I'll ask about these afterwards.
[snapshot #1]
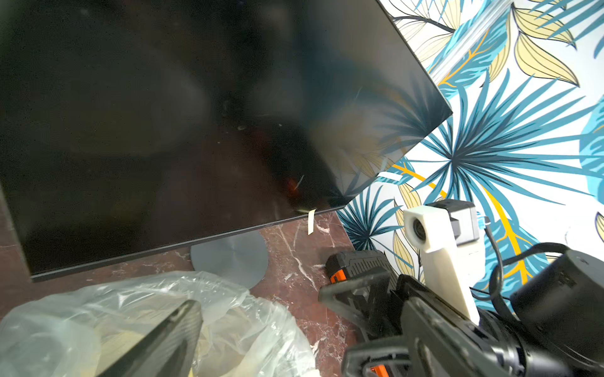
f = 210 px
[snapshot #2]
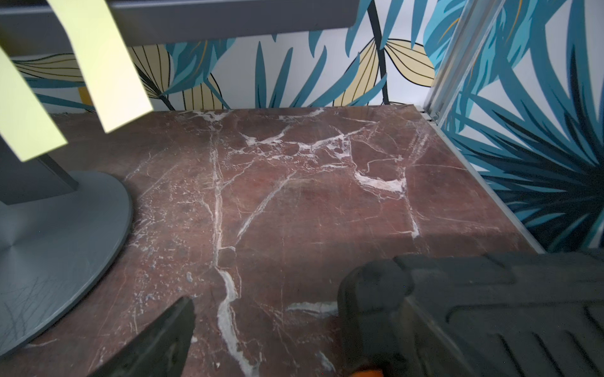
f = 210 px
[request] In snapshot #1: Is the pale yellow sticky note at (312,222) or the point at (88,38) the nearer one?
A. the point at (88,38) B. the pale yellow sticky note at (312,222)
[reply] A
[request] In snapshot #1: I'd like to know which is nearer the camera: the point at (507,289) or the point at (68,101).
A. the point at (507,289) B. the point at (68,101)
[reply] B
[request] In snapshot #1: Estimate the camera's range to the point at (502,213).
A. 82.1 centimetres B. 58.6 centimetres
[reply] B
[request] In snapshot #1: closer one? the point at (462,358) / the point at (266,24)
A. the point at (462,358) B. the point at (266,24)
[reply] A
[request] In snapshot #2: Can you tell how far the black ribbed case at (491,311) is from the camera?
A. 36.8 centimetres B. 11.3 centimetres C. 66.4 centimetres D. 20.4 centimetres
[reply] B
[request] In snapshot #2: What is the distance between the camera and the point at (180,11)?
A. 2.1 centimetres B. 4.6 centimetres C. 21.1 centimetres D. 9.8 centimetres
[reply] D
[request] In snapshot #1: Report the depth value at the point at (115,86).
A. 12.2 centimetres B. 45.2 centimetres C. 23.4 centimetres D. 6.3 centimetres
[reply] A
